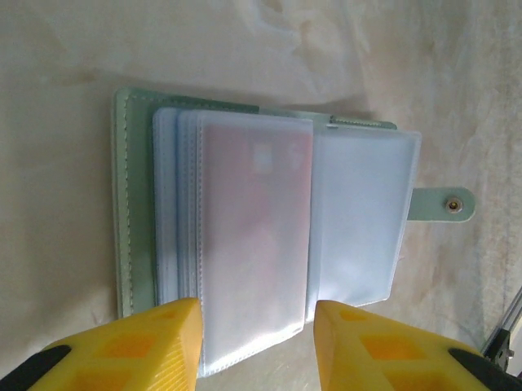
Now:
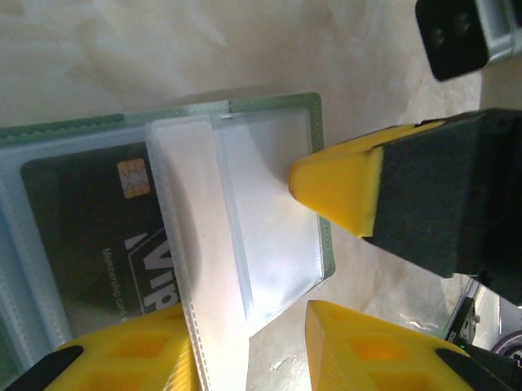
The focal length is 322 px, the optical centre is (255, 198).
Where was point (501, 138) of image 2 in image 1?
out of view
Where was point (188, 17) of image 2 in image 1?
[353, 29]
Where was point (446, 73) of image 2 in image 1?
moved
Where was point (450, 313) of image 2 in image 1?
[487, 337]
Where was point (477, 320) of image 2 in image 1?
[511, 354]
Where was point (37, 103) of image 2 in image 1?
[276, 66]
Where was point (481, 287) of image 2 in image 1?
[518, 322]
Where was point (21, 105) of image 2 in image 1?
[269, 65]
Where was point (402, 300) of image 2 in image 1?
[451, 303]
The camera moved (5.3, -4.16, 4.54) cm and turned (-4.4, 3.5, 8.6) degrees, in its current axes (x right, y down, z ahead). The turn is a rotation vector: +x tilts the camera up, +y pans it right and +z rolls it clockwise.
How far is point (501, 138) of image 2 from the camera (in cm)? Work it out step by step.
Match in image 1: out of view, so can't triangulate
Depth by eye ≈ 11.6 cm
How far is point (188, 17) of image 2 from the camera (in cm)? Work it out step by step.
Match in image 1: (353, 29)
Lens distortion: small
Without the rotation = (353, 29) rotated by (4.4, -3.5, -8.6) degrees = (307, -13)
Disparity in x = 307 - 188 = 119 px
Pixels from centre = 307 - 255 = 52 px
Depth = (focal length · move right - pixels from centre · move ahead) / disparity = (322 · 5.3 - 52 · 4.54) / 119 = (1706.6 - 236.08) / 119 = 1470.52 / 119 = 12.4 cm
